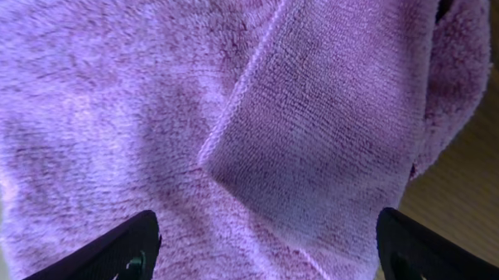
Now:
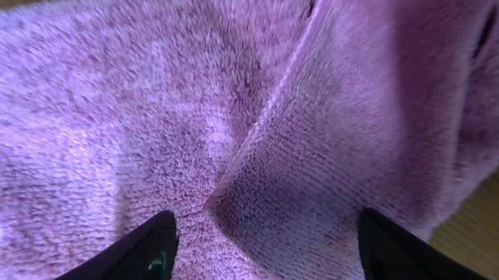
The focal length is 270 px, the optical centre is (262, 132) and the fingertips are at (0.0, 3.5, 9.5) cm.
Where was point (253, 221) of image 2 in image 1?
[242, 166]
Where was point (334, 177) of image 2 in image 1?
[314, 124]
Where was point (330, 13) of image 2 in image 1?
out of view
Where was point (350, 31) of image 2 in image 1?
out of view
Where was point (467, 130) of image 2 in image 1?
[444, 84]
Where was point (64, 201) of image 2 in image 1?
[72, 161]
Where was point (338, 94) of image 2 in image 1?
[319, 51]
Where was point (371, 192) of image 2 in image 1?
[350, 138]
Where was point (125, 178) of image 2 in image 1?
[126, 137]
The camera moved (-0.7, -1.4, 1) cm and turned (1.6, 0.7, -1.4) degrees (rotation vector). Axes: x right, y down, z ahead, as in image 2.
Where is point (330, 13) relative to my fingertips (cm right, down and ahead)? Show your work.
Same point in image 1: out of view, so can't triangulate
Estimated depth: about 10.3 cm
Right of the camera = (x - centre x) * depth / focal length = (330 - 262) * 10.3 / 270 = 2.6 cm
Down from the camera = (y - centre y) * depth / focal length = (13 - 132) * 10.3 / 270 = -4.5 cm
From the fingertips = (right, down, depth) - fingertips = (2.6, -4.5, 10.3) - (0.0, 3.5, 9.5) = (2.6, -8.0, 0.8) cm
If I closed now, would that point be between the fingertips? no
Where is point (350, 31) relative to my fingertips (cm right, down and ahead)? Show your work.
Same point in image 1: out of view, so can't triangulate
Estimated depth: about 10.4 cm
Right of the camera = (x - centre x) * depth / focal length = (350 - 262) * 10.4 / 270 = 3.4 cm
Down from the camera = (y - centre y) * depth / focal length = (31 - 132) * 10.4 / 270 = -3.9 cm
From the fingertips = (right, down, depth) - fingertips = (3.4, -3.9, 10.4) - (0.0, 3.5, 9.5) = (3.4, -7.4, 0.9) cm
If I closed now, would that point be between the fingertips? no
